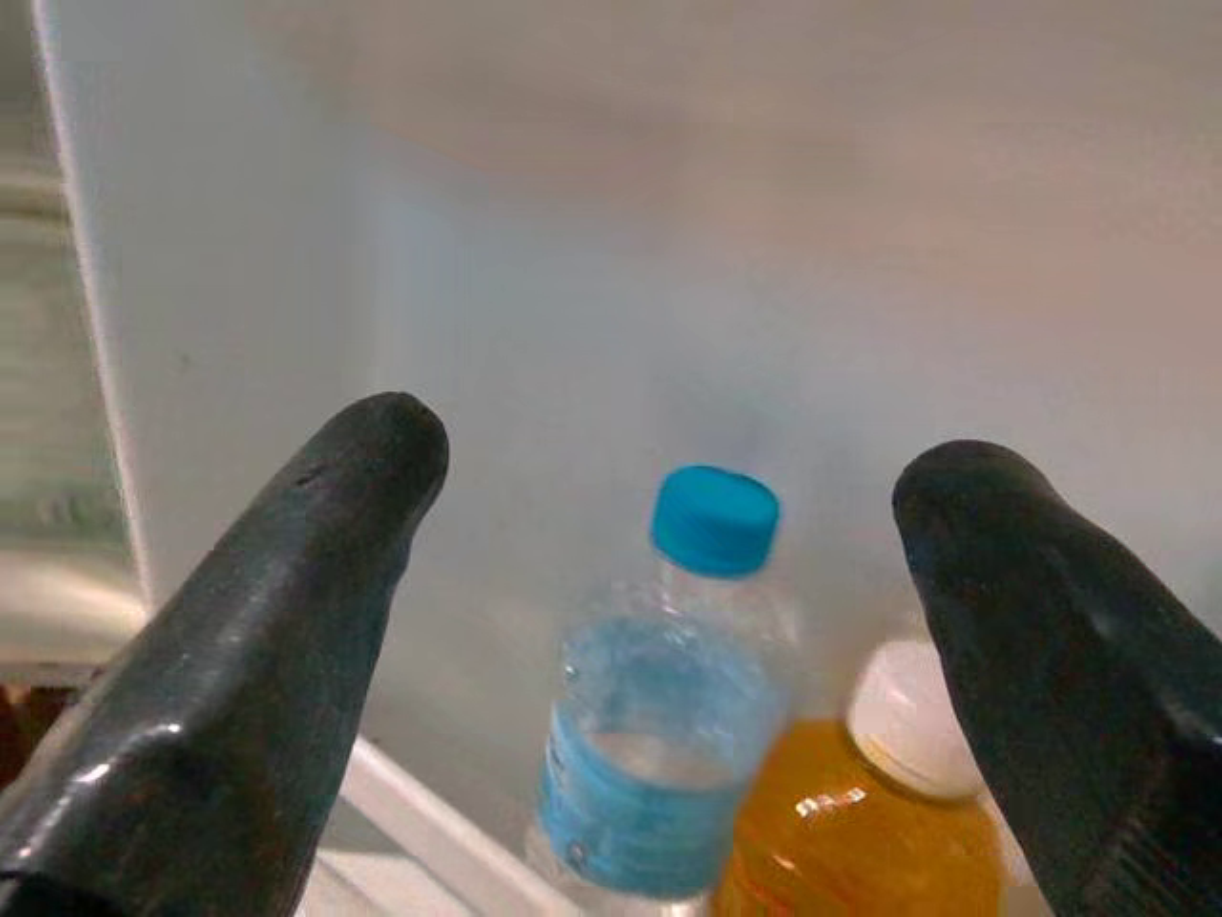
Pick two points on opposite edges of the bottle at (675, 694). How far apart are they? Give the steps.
Physical size ≈ 5.6 cm
Edge pixels: (563, 673), (787, 716)
Size in the image = √((787 − 563)² + (716 − 673)²) = 228 px
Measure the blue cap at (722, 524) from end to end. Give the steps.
Physical size ≈ 2.6 cm
Edge pixels: (655, 507), (773, 537)
Size in the image = √((773 − 655)² + (537 − 507)²) = 122 px
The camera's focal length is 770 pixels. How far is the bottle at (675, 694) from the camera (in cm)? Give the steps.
Depth = focal length × physical size ÷ size in the image = 770 × 5.6 ÷ 228 = 18.9 cm
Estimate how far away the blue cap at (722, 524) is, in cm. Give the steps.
Depth = focal length × physical size ÷ size in the image = 770 × 2.6 ÷ 122 = 16.4 cm
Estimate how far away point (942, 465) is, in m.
0.092
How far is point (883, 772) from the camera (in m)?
0.146
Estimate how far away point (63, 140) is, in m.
0.182
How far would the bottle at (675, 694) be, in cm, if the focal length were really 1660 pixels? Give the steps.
Depth = focal length × physical size ÷ size in the image = 1660 × 5.6 ÷ 228 = 40.8 cm
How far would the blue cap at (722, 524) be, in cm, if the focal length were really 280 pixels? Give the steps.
Depth = focal length × physical size ÷ size in the image = 280 × 2.6 ÷ 122 = 6.0 cm
